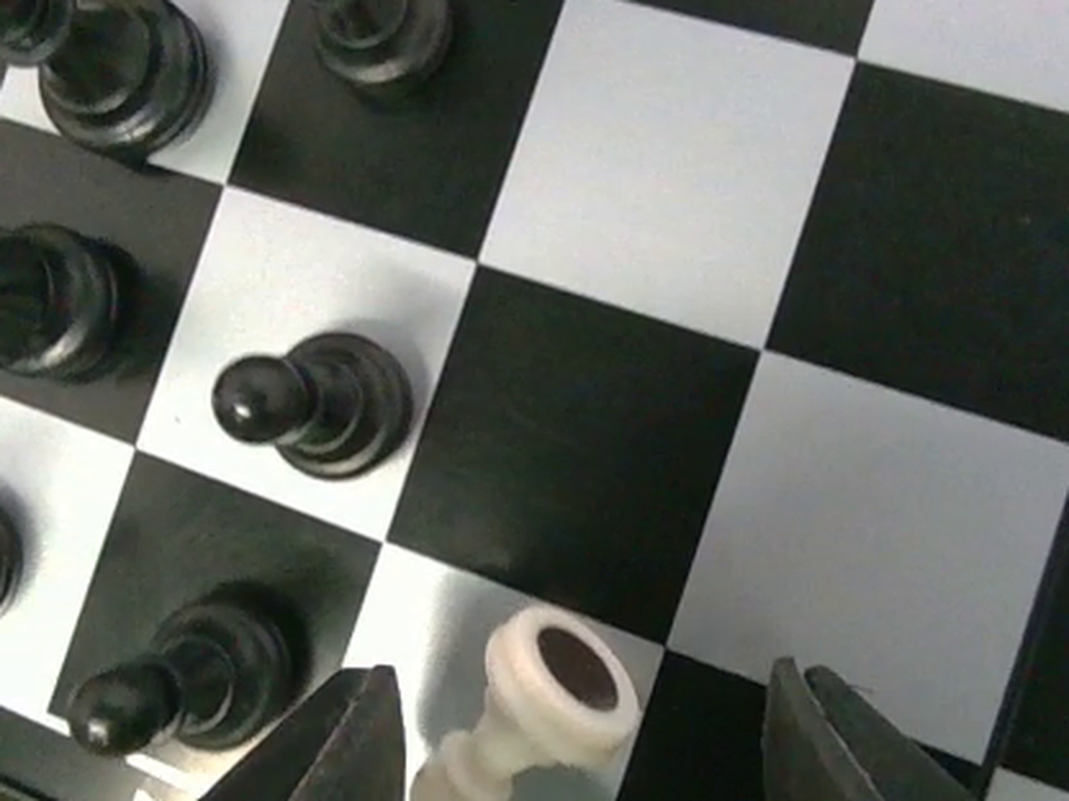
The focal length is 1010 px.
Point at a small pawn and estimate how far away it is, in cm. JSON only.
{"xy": [561, 699], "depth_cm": 8.9}
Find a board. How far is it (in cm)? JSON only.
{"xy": [864, 250], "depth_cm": 10.1}
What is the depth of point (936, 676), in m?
0.096
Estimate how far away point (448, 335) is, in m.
0.108
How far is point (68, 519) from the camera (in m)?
0.114
